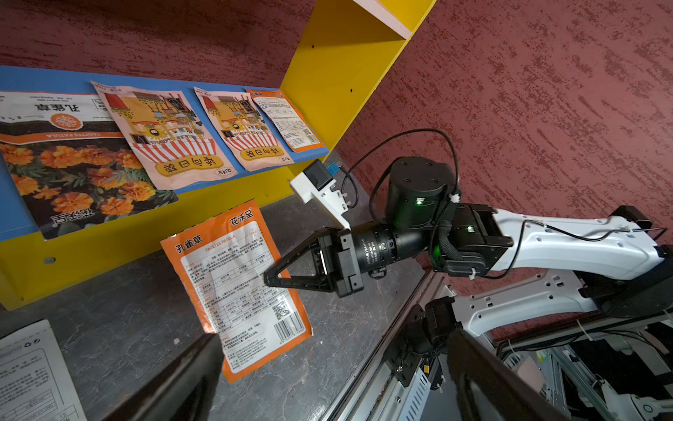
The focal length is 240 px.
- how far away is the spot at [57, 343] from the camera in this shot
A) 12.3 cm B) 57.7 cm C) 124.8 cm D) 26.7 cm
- D
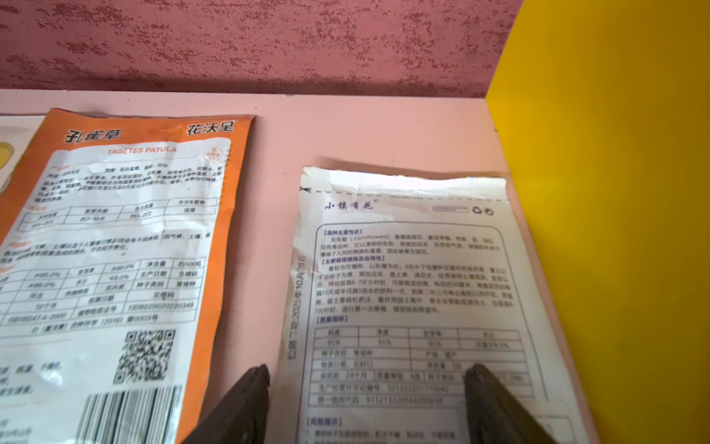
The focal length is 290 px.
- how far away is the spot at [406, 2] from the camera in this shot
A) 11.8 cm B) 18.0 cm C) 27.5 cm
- C
